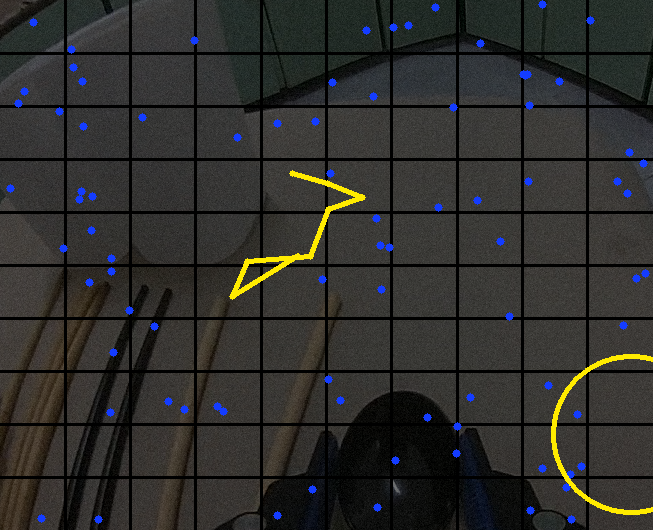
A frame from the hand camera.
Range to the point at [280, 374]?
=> That's 153mm.
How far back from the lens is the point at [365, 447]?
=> It's 104mm away.
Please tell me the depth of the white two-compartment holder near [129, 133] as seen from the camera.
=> It's 146mm away.
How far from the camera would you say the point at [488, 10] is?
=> Roughly 1529mm from the viewpoint.
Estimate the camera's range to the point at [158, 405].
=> About 157mm.
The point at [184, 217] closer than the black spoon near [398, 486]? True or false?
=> false
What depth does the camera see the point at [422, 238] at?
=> Estimated at 185mm.
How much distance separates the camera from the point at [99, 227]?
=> The depth is 212mm.
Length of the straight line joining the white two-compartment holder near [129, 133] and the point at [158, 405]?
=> They're about 104mm apart.
